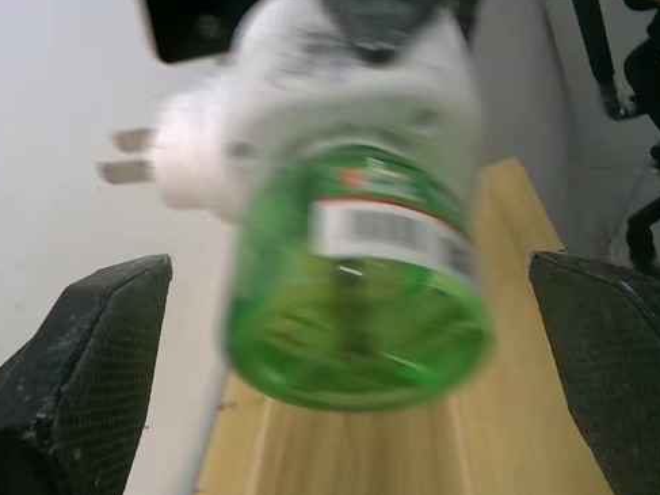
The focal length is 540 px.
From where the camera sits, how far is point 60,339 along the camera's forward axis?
2.62 inches

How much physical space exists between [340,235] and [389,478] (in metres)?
0.281

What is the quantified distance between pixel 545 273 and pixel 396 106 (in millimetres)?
42

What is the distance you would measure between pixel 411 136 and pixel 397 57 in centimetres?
1.6

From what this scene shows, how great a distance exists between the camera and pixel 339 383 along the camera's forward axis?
9.8 centimetres

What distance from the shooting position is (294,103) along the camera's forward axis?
0.329 ft

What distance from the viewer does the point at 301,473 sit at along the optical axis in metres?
0.362

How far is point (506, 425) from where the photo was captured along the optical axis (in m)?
0.318

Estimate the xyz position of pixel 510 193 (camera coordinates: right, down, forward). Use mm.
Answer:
(166, -50, 495)

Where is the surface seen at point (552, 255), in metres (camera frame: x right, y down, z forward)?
(0.041, 0.001, 0.101)

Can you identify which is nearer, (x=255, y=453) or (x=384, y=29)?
(x=384, y=29)

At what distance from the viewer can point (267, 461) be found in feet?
1.265

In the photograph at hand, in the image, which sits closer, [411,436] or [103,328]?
[103,328]

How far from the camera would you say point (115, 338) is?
0.073 metres

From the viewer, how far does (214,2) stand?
18.3 centimetres

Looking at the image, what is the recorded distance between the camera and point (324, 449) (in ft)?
1.208

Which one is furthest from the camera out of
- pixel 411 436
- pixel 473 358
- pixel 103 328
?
pixel 411 436

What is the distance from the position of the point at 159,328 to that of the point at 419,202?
2.03 inches

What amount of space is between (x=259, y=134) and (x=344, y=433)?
1.006ft

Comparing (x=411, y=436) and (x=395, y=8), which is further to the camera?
(x=411, y=436)

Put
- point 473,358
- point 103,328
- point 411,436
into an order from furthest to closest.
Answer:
point 411,436 > point 473,358 > point 103,328

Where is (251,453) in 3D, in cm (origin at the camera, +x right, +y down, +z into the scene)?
(-6.0, 15.5, 39.9)

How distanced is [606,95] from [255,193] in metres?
1.164
